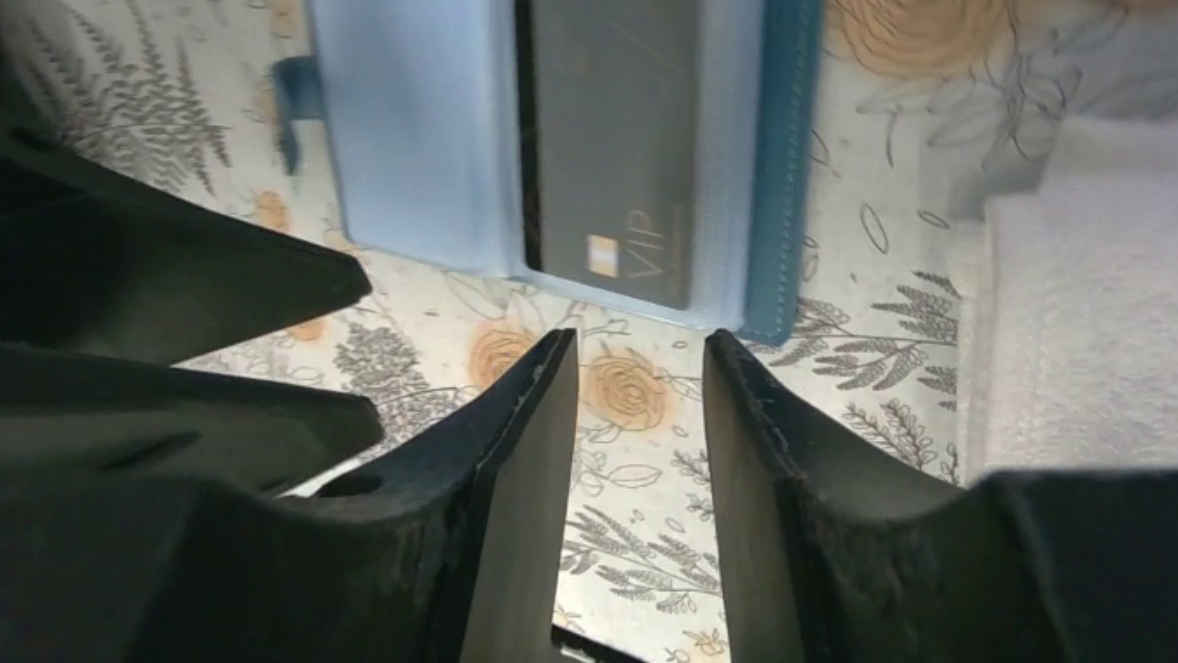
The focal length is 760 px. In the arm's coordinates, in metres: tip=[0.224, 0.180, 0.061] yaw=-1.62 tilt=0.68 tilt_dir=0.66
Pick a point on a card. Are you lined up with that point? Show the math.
Card: pixel (611, 133)
Going straight down, the gripper lands at: (726, 266)
Gap right in the image ≈ -0.032 m
Gap up in the image ≈ 0.030 m
Image right, in the arm's axes = (cos(yaw), sin(yaw)) = (cos(-1.62), sin(-1.62)) = (-0.049, -0.999)
Image up, in the arm's axes = (-sin(yaw), cos(yaw)) = (0.999, -0.049)
Move = gap right · image right + gap up · image up = -0.032 · (-0.049, -0.999) + 0.030 · (0.999, -0.049) = (0.032, 0.030) m
Target = tip + move = (0.224, 0.180) + (0.032, 0.030) = (0.256, 0.210) m
Distance to move = √(0.032² + 0.030²) = 0.044 m
Lined up (within 0.02 m)? 0.044 ≥ 0.02, so no
